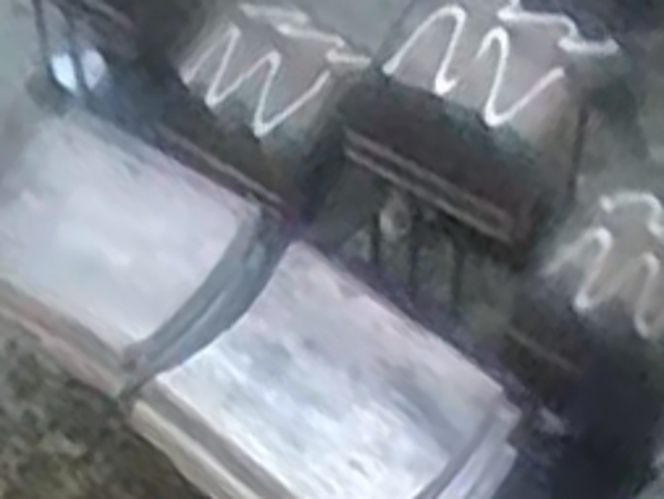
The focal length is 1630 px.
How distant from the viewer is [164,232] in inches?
21.21

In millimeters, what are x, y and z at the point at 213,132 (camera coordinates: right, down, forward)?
(-39, -38, 544)

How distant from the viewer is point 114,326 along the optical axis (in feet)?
1.701

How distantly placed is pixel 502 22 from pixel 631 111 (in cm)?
16.7

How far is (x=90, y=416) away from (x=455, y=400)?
0.125m

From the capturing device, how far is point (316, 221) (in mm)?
541

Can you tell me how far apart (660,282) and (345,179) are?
0.108m

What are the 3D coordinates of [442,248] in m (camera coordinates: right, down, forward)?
(0.035, 0.000, 0.519)

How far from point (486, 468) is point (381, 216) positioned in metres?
0.092

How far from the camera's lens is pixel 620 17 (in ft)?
2.227

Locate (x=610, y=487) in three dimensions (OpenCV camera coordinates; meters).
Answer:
(0.089, 0.076, 0.514)

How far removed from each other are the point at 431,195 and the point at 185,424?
0.327ft

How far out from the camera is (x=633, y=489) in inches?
20.14

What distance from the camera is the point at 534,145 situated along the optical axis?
467 mm

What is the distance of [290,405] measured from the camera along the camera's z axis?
1.599 feet

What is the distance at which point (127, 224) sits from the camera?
1.779 feet

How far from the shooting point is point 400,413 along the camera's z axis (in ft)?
1.577
